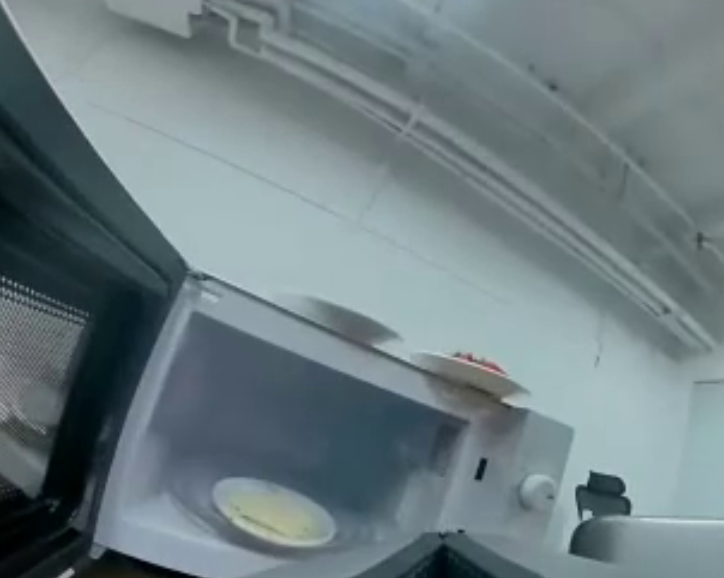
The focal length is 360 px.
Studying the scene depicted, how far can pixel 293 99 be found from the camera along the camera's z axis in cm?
266.3

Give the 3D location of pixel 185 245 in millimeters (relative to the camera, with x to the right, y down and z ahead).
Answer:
(-1089, -280, 2246)

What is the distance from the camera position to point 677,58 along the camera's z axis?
1729 millimetres

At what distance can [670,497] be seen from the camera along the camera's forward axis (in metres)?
2.440

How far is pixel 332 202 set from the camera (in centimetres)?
253.8

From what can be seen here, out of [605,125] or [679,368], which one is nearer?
[605,125]

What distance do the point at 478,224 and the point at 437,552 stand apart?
114.33 inches

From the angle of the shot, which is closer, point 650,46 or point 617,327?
point 650,46

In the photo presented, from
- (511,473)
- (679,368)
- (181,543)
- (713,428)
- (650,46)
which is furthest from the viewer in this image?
(679,368)

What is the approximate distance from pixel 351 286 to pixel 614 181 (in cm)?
234.5

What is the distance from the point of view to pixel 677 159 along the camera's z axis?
234.4 centimetres

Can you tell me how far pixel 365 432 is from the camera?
53.3 centimetres

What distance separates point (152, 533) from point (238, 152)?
258.7cm

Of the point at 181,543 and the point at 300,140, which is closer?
the point at 181,543

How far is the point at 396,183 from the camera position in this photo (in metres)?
2.691

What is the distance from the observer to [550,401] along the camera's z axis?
2.522 m

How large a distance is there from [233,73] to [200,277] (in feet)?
9.657

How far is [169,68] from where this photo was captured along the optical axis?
98.33 inches

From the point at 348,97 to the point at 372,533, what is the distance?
97.64 inches

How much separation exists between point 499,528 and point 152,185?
264.7 cm

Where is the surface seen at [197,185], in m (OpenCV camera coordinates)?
(-1.070, -0.675, 2.354)

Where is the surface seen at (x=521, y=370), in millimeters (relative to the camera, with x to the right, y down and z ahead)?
(1216, 617, 2543)

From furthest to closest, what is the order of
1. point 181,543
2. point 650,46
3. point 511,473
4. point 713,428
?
point 713,428, point 650,46, point 511,473, point 181,543
